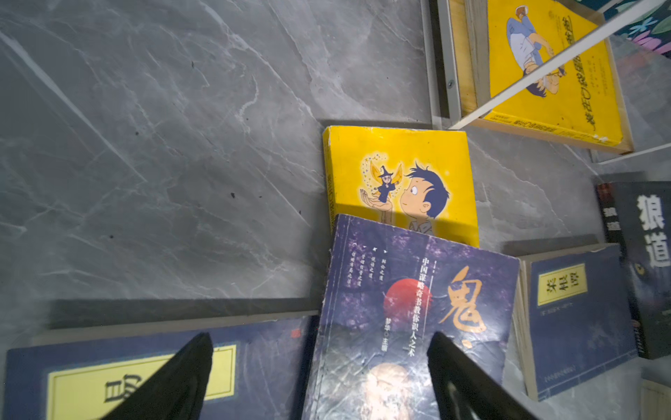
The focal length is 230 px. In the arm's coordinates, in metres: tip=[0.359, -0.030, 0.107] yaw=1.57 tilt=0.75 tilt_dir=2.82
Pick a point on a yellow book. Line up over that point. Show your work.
Yellow book: at (399, 177)
Going straight down, the gripper lands at: (287, 315)
Offset right in the picture ≈ 0.098 m
Offset up in the picture ≈ 0.107 m
Picture right, in the arm's axes = (cos(yaw), sin(yaw)) = (cos(1.57), sin(1.57)) = (0.001, 1.000)
Picture up, in the arm's axes = (-sin(yaw), cos(yaw)) = (-1.000, 0.001)
Move = offset right × picture right + offset up × picture up = 0.098 × (0.001, 1.000) + 0.107 × (-1.000, 0.001) = (-0.107, 0.098) m
Target = tip + move = (0.359, -0.030) + (-0.107, 0.098) = (0.252, 0.068) m
Length of the move = √((-0.107)² + 0.098²) = 0.145 m
Lined up before the move (within 0.02 m)? 0.145 ≥ 0.02, so no
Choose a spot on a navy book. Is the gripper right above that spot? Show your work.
Navy book: at (411, 285)
Going straight down, the gripper lands at: (287, 315)
Offset right in the picture ≈ 0.092 m
Offset up in the picture ≈ 0.019 m
Picture right, in the arm's axes = (cos(yaw), sin(yaw)) = (cos(1.57), sin(1.57)) = (0.001, 1.000)
Picture up, in the arm's axes = (-sin(yaw), cos(yaw)) = (-1.000, 0.001)
Move = offset right × picture right + offset up × picture up = 0.092 × (0.001, 1.000) + 0.019 × (-1.000, 0.001) = (-0.019, 0.092) m
Target = tip + move = (0.359, -0.030) + (-0.019, 0.092) = (0.340, 0.062) m
Length of the move = √((-0.019)² + 0.092²) = 0.094 m
Lined up (within 0.02 m)? 0.094 ≥ 0.02, so no
